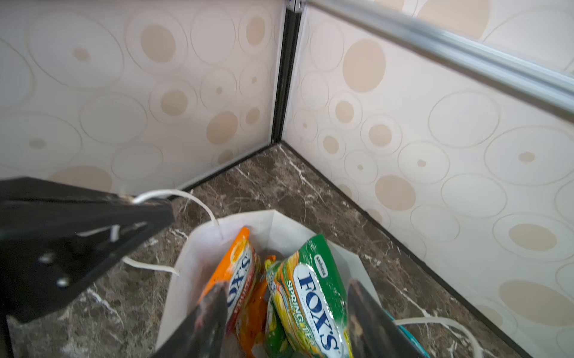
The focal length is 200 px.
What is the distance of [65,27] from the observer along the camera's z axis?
280mm

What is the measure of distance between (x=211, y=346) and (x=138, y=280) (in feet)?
1.493

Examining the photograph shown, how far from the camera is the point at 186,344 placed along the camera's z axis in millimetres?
60

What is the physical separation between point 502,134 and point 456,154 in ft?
0.240

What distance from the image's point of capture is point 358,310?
0.251ft

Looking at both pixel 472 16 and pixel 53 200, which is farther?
pixel 472 16

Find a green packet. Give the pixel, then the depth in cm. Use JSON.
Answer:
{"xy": [313, 294], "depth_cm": 22.2}

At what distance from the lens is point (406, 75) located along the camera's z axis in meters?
0.413

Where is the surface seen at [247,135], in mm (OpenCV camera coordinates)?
(-137, -135, 692)

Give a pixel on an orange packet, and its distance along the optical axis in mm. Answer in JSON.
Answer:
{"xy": [239, 263], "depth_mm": 243}

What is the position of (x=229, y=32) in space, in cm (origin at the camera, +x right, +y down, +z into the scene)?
(-12.7, -30.0, 44.5)

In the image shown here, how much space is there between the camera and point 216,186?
1.911 feet

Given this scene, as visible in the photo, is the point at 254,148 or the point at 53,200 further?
the point at 254,148

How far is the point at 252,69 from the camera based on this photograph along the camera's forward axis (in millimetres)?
544

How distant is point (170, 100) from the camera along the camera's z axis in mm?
441

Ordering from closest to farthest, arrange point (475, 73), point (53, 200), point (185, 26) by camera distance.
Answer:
point (53, 200), point (475, 73), point (185, 26)

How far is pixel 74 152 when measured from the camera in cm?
37.3

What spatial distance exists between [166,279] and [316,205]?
15.97 inches

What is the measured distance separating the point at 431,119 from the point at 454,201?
0.185 metres
